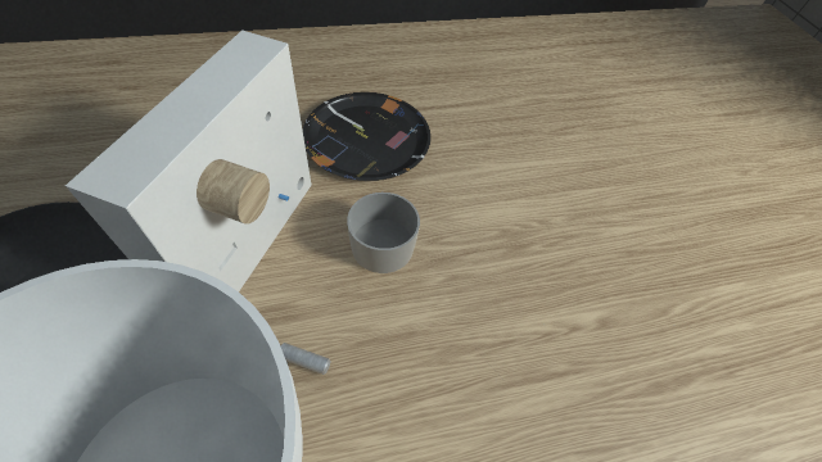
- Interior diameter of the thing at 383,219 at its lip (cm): 6.0
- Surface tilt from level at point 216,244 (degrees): 90
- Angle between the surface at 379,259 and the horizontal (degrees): 87
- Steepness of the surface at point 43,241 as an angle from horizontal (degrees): 33
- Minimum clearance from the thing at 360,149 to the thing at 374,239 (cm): 4.5
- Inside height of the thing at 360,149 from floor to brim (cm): 0.8
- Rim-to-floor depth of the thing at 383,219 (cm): 3.7
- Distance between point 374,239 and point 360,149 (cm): 12.5
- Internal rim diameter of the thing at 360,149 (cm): 13.8
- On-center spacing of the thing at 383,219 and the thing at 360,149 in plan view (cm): 14.8
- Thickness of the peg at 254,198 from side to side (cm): 3.6
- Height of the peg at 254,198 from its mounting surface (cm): 3.1
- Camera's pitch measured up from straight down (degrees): 35
